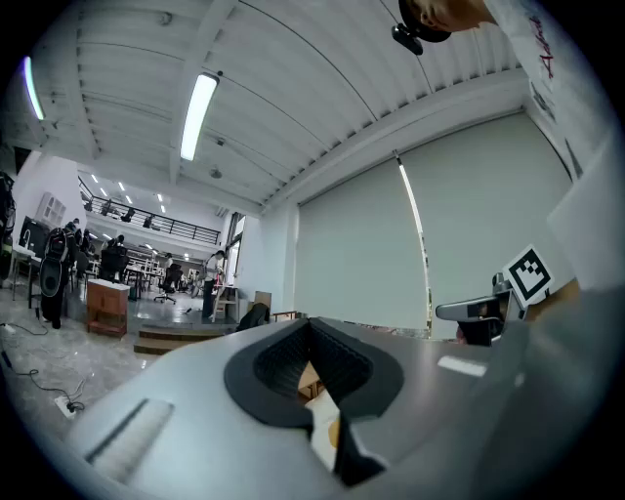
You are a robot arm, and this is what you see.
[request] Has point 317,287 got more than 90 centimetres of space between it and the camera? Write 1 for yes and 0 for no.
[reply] 1
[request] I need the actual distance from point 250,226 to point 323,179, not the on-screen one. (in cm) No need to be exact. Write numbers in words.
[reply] Two hundred forty-eight centimetres.
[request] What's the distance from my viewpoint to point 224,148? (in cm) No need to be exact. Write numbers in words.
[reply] One hundred seventy centimetres.
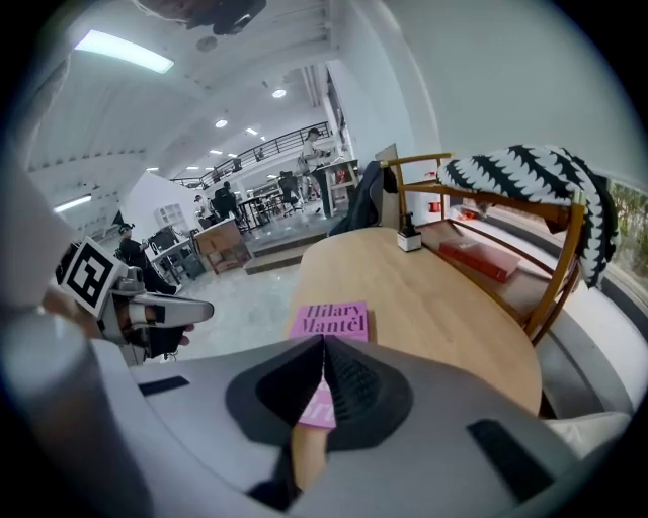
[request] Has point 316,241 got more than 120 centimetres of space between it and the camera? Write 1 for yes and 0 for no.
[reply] 1
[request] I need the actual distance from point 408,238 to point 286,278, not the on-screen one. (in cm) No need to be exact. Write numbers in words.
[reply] One hundred thirty-two centimetres.
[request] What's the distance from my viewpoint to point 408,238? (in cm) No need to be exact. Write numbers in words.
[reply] Forty-nine centimetres.
